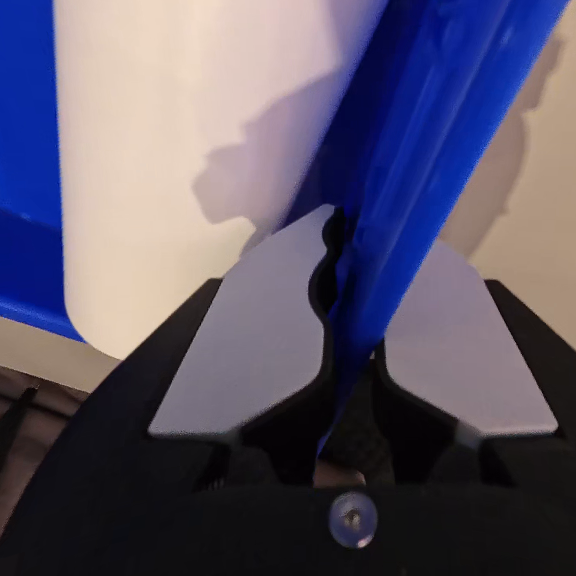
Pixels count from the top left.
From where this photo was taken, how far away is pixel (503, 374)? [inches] Approximately 2.8 in.
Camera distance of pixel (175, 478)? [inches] The depth is 2.6 in.
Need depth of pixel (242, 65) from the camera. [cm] I'd say 9.2 cm.
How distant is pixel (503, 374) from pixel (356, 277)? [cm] Straight line: 4.1 cm.
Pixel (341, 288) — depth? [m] Roughly 0.116 m from the viewpoint.
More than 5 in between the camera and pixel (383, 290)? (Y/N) N
